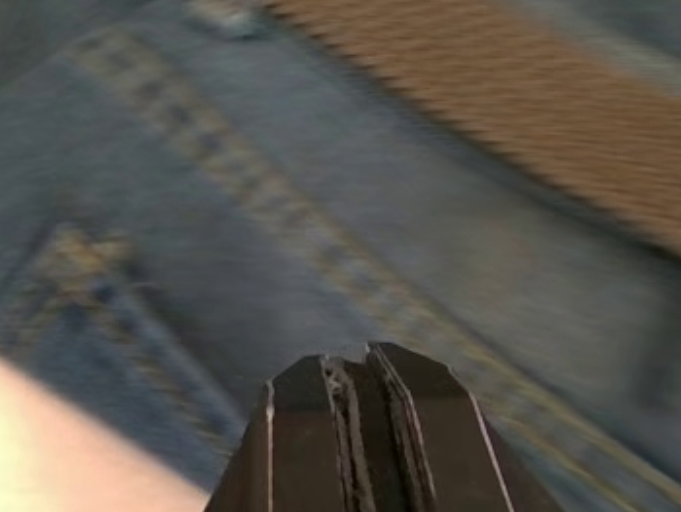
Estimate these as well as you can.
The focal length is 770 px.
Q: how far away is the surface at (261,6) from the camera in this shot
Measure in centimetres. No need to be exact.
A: The camera is 18 cm from the surface at (261,6).
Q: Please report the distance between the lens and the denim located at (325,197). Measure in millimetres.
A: The depth is 169 mm.
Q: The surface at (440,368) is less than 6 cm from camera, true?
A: no
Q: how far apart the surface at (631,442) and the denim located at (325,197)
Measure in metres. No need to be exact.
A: They're about 0.08 m apart.
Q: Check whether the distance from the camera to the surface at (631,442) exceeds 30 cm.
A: no
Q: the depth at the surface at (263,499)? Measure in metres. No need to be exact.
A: That's 0.06 m.
